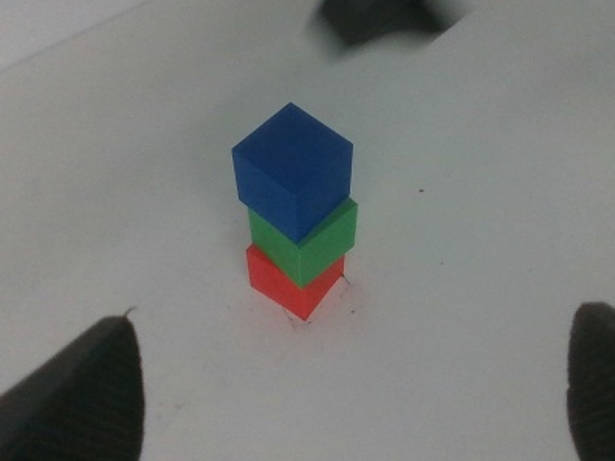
The lateral move that lines the hand up with the blue cube located at (292, 158) is 2.6 cm to the left.
In the gripper's forward direction, the gap from the tips to the blue cube located at (292, 158) measures 27.6 cm.
